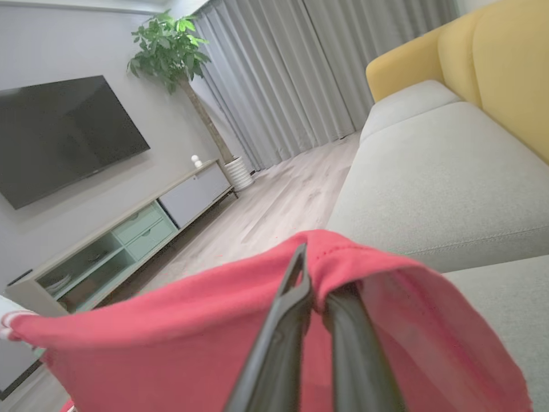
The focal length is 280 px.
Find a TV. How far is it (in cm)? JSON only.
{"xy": [43, 133], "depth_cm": 192.5}
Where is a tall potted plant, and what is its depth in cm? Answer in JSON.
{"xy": [170, 59], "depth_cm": 283.3}
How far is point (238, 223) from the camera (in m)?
2.416
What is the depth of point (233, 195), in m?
3.448
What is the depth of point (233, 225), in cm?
244.7
